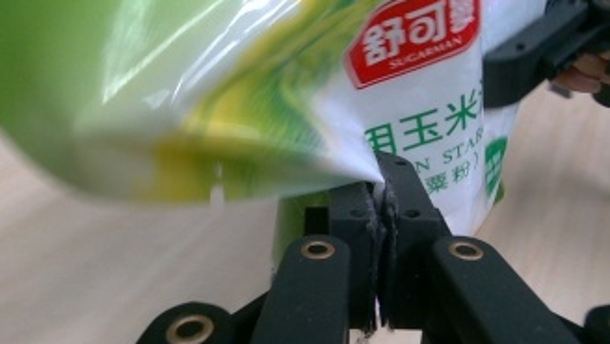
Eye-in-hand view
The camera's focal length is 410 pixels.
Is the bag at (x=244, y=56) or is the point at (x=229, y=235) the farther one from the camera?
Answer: The point at (x=229, y=235) is further.
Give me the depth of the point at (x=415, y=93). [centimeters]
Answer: It's 9.2 centimeters away.
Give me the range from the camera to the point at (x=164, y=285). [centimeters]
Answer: It's 19.0 centimeters away.
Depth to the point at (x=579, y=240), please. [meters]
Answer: Maybe 0.252 meters.
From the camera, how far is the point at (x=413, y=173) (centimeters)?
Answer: Maybe 9.3 centimeters.
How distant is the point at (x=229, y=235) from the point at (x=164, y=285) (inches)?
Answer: My estimate is 1.5 inches.
